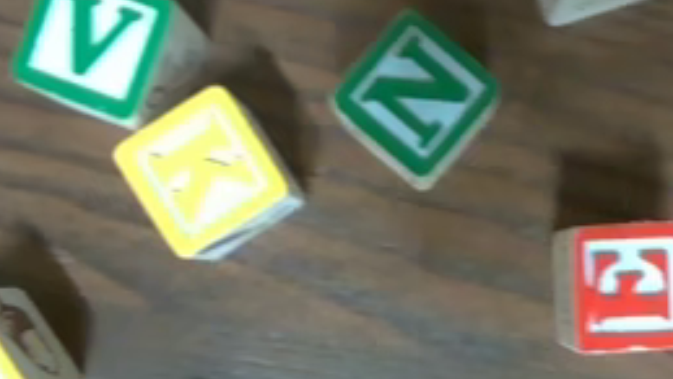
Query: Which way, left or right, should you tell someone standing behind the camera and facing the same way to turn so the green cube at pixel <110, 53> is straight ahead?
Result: Left.
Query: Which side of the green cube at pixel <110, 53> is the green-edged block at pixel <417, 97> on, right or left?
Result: Right.
